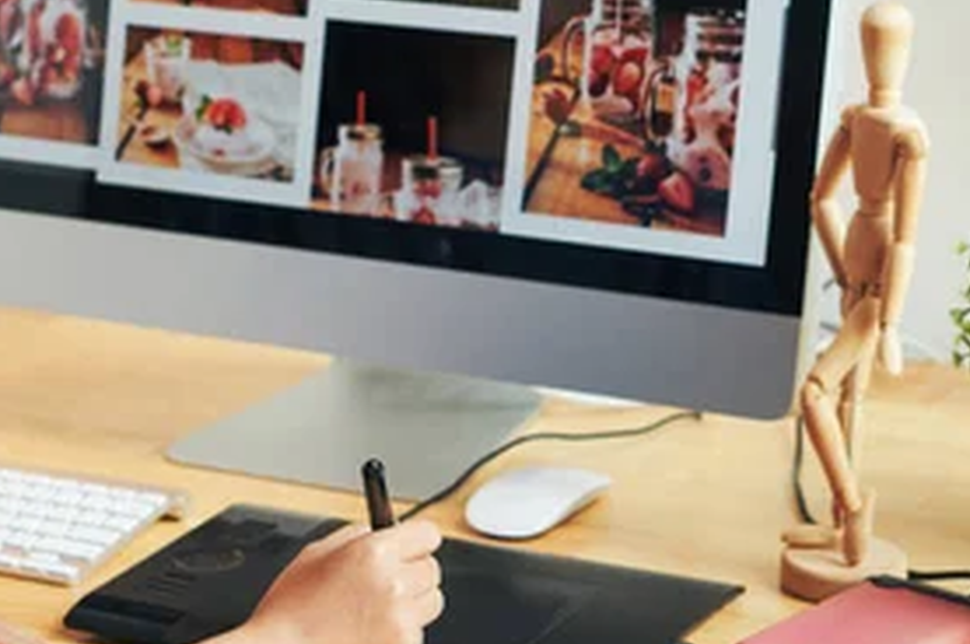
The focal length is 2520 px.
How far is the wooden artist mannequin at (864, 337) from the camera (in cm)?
129.8
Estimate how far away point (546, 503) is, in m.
1.399
